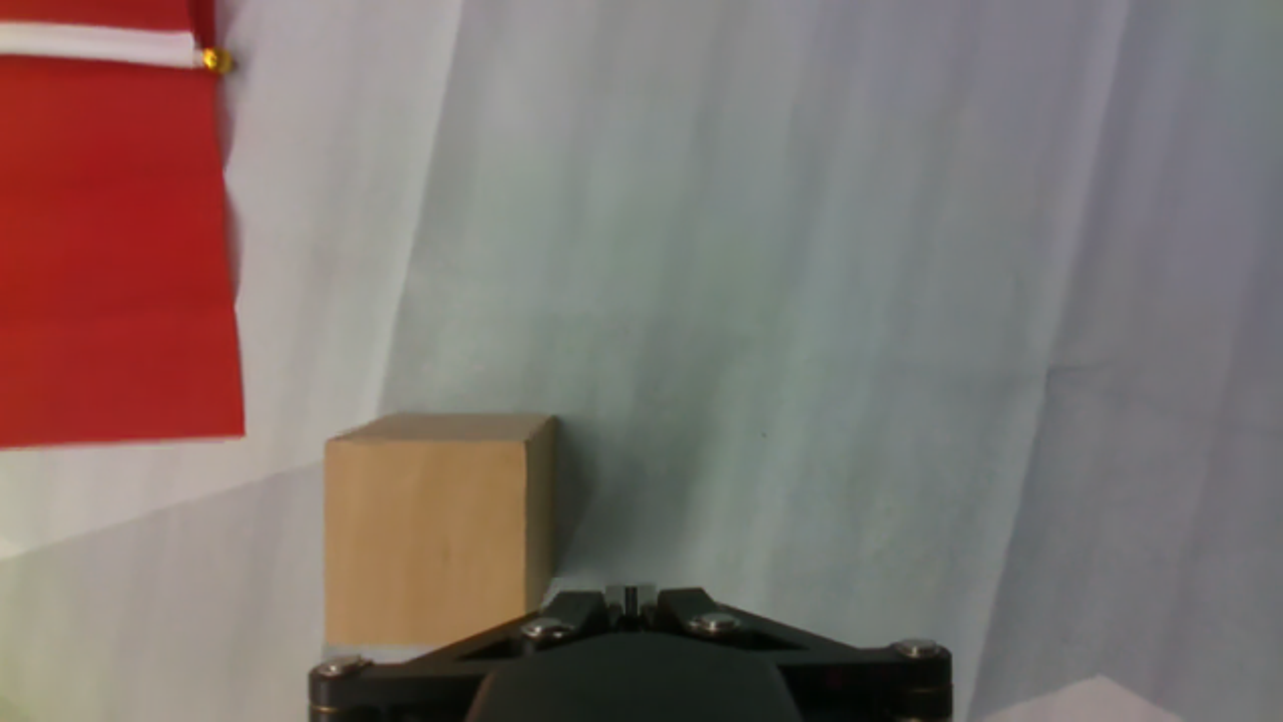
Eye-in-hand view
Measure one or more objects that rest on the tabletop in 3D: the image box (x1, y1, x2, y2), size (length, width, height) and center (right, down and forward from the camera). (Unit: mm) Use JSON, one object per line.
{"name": "wooden cube", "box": [325, 413, 555, 646], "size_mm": [62, 61, 58], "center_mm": [-59, 49, 290]}

